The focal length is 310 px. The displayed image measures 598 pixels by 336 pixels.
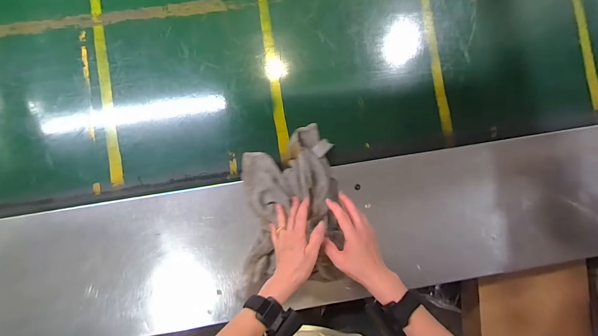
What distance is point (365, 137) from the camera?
0.64 metres

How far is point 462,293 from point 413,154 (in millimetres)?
406

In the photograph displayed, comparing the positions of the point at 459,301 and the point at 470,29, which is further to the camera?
the point at 459,301

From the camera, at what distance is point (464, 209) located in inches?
24.79

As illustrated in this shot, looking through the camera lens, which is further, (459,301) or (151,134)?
(459,301)

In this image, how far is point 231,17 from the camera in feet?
2.11

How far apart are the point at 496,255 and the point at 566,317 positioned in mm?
327

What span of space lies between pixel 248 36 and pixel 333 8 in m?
0.19

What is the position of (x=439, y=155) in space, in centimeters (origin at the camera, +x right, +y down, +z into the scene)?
(29.4, -2.7, 64.1)

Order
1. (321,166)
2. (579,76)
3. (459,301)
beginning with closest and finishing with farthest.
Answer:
(321,166) → (579,76) → (459,301)

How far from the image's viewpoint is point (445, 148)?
2.086 ft

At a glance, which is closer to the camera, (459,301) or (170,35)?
(170,35)

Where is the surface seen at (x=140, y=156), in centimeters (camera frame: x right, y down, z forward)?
(-32.4, -2.4, 62.7)

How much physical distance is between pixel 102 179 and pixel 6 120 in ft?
0.79

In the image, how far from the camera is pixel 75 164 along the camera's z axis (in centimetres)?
60.8

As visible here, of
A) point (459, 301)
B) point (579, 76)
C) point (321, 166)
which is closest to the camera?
point (321, 166)

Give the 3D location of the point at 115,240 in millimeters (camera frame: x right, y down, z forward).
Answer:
(-354, 141, 592)

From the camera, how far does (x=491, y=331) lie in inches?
28.22

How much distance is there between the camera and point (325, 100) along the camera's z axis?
2.127 feet

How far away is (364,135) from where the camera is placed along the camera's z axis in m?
0.64

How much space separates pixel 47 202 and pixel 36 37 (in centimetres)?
33.9

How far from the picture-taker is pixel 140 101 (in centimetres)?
62.9

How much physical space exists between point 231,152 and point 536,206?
0.63 meters
